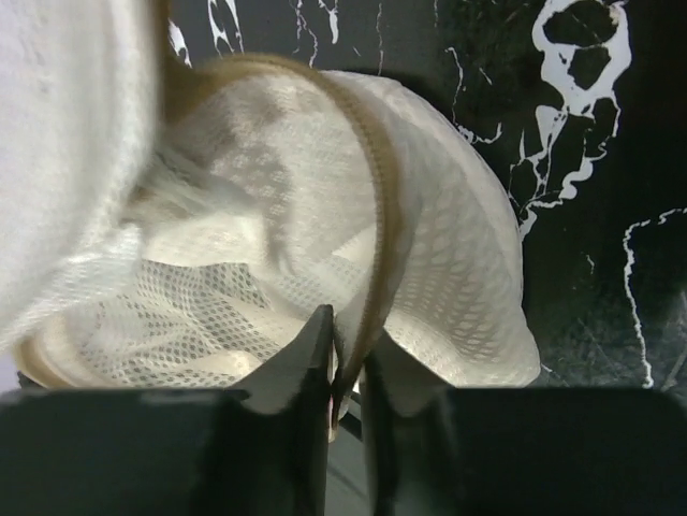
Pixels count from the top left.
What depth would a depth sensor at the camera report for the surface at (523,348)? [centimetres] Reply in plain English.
14.9cm from the camera.

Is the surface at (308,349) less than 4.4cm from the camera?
Nope.

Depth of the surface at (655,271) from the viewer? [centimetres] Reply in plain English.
The surface at (655,271) sits about 11.8cm away.

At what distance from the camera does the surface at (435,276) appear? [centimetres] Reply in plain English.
Estimated at 12.9cm.

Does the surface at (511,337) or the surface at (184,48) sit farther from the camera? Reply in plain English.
My answer is the surface at (184,48).

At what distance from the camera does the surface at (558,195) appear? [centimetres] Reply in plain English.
That's 12.8cm.

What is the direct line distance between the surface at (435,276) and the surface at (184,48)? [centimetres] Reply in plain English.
Straight line: 20.3cm.

